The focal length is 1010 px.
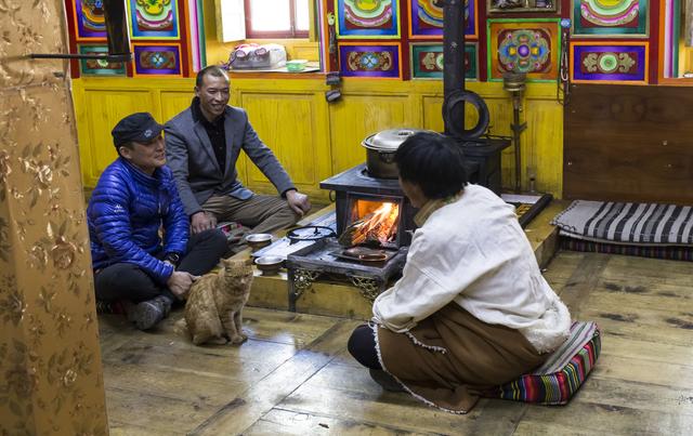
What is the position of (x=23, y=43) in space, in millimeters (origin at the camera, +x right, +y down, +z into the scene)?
(-765, -412, 2381)

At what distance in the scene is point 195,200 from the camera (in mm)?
5434

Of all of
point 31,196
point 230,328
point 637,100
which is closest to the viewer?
point 31,196

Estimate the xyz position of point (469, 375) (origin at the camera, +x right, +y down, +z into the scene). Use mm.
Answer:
(445, 572, 3641)

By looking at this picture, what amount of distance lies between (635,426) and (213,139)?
2956 mm

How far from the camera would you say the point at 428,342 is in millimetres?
3631

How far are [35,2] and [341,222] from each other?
2986 millimetres

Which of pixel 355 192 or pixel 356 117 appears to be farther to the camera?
pixel 356 117

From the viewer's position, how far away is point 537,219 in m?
5.71

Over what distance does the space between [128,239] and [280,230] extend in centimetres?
114

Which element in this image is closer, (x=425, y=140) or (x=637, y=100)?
(x=425, y=140)

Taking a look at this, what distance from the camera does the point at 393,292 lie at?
3.67 metres

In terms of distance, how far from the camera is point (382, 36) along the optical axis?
6258 millimetres

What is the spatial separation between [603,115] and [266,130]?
2.26m

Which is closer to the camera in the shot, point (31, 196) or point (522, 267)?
point (31, 196)

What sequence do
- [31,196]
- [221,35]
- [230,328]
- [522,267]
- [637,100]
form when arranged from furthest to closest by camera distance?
[221,35] > [637,100] > [230,328] > [522,267] > [31,196]

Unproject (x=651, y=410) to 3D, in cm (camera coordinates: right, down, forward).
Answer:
(109, 69, 361)

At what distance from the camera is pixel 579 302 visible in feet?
15.7

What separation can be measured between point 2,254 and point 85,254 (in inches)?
11.1

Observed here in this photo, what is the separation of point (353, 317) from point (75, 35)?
363cm

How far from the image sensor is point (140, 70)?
7070 mm

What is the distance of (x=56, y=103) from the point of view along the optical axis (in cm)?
250

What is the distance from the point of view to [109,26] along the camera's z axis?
8.41 ft
